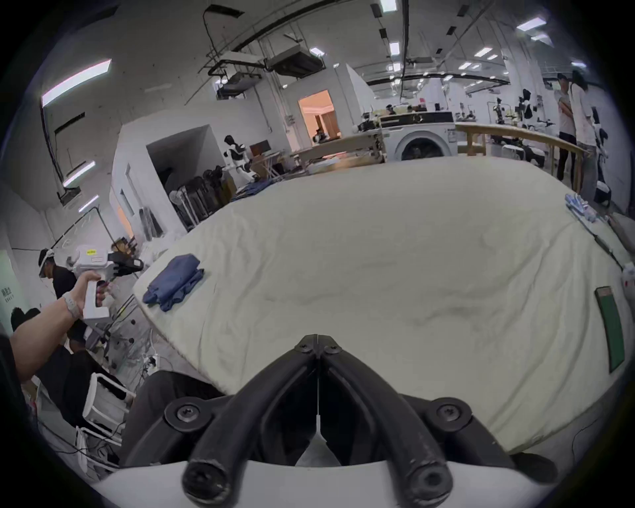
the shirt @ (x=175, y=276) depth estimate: 436 millimeters.
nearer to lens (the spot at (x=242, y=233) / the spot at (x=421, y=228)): The spot at (x=421, y=228).
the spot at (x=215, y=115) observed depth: 3747 millimeters.
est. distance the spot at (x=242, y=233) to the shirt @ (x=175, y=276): 271 millimeters.
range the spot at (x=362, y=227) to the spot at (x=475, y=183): 455 millimeters.
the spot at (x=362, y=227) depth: 417 millimeters.
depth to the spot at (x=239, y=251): 507 millimeters.
